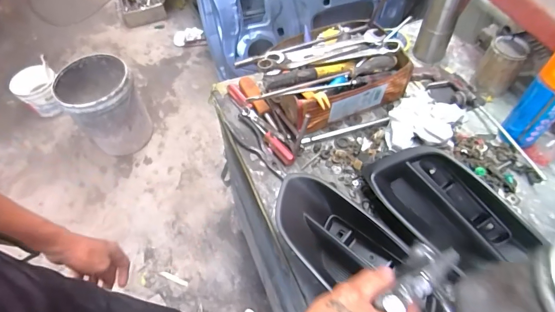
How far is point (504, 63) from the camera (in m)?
0.687
